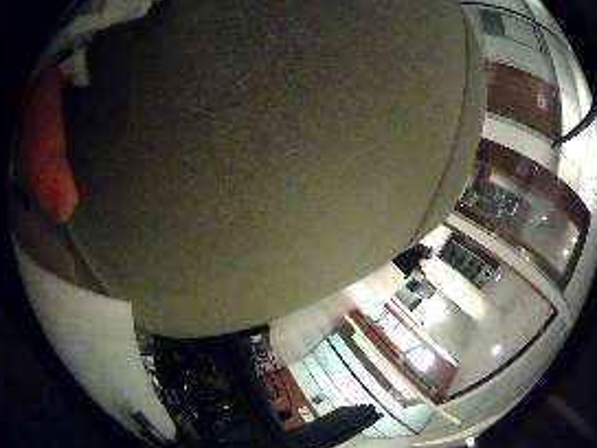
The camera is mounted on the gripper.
Distance, the surface at column 207, row 315 to the surface at column 415, row 135? Use millimeters. Format: JSON
Answer: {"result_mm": 321}
So how far away from us is the surface at column 415, row 135 in this picture? Use millimeters. Format: JSON
Answer: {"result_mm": 148}
Which is the far one, the surface at column 271, row 64 or the surface at column 435, row 293? Format: JSON
Answer: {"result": "surface at column 435, row 293"}
Of the two, the surface at column 334, row 42 and the surface at column 207, row 315, which one is farther back? Format: JSON
Answer: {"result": "surface at column 207, row 315"}
